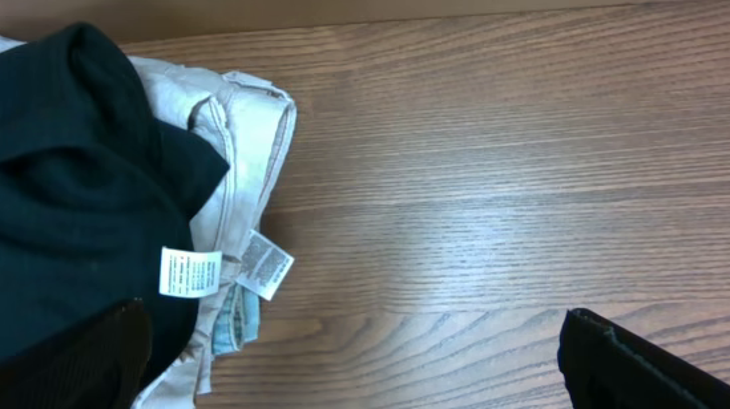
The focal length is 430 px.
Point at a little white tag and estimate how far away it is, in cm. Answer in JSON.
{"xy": [189, 280], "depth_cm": 23.6}
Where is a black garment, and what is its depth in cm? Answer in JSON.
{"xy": [73, 183], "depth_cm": 22.3}
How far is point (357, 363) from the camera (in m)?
0.337
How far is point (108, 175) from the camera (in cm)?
22.8
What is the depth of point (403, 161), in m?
0.363
